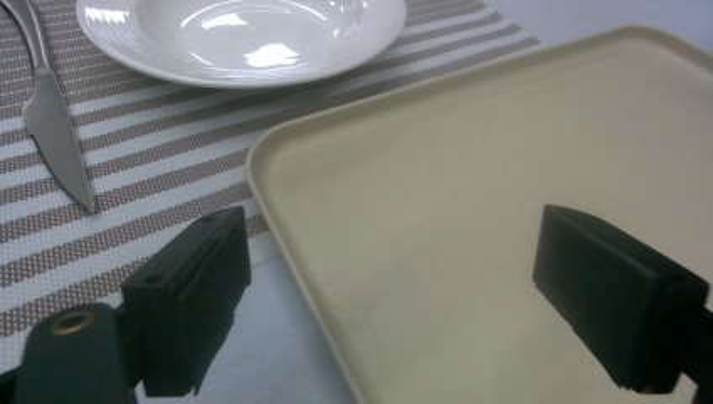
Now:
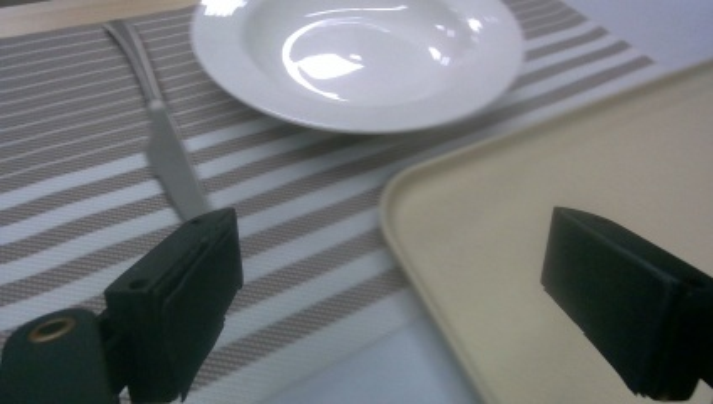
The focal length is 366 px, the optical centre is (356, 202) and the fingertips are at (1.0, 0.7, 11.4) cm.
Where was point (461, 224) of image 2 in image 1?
[330, 177]
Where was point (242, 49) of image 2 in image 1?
[131, 20]
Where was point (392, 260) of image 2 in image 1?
[257, 208]
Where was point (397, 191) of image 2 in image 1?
[265, 149]
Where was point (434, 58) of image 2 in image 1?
[328, 30]
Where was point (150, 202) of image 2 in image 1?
[20, 159]
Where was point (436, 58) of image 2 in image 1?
[329, 30]
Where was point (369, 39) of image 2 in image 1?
[267, 19]
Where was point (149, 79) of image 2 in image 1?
[40, 49]
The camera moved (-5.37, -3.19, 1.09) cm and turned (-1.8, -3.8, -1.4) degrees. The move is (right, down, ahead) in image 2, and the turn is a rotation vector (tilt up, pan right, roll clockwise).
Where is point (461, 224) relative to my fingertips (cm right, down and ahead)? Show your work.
Same point in image 1: (330, 177)
Lens distortion: small
With the camera's turn undone = (330, 177) rotated by (1.8, 3.8, 1.4) degrees = (355, 165)
Shift in x = 355 - 461 = -106 px
Pixels from centre = 355 - 356 = -1 px
Depth = (focal length * move right - pixels from centre * move ahead) / shift = (366 * (-5.37) - (-1) * 1.09) / (-106) = (-1965.42 - (-1.09)) / (-106) = -1964.33 / (-106) = 18.5 cm
Right of the camera = (x - centre x) * depth / focal length = (461 - 356) * 18.5 / 366 = 5.3 cm
Down from the camera = (y - centre y) * depth / focal length = (224 - 202) * 18.5 / 366 = 1.1 cm
From the fingertips = (right, down, depth) - fingertips = (5.3, 1.1, 18.5) - (1.0, 0.7, 11.4) = (4.3, 0.4, 7.1) cm
Would the fingertips close on that exact spot? no
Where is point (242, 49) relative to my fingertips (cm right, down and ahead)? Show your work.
Same point in image 1: (131, 20)
Lens distortion: small
With the camera's turn undone = (131, 20) rotated by (1.8, 3.8, 1.4) degrees = (164, 7)
Shift in x = 164 - 242 = -78 px
Pixels from centre = 164 - 356 = -192 px
Depth = (focal length * move right - pixels from centre * move ahead) / shift = (366 * (-5.37) - (-192) * 1.09) / (-78) = (-1965.42 - (-209.28)) / (-78) = -1756.14 / (-78) = 22.5 cm
Right of the camera = (x - centre x) * depth / focal length = (242 - 356) * 22.5 / 366 = -7.0 cm
Down from the camera = (y - centre y) * depth / focal length = (49 - 202) * 22.5 / 366 = -9.4 cm
From the fingertips = (right, down, depth) - fingertips = (-7.0, -9.4, 22.5) - (1.0, 0.7, 11.4) = (-8.0, -10.1, 11.1) cm
Would the fingertips close on that exact spot? no
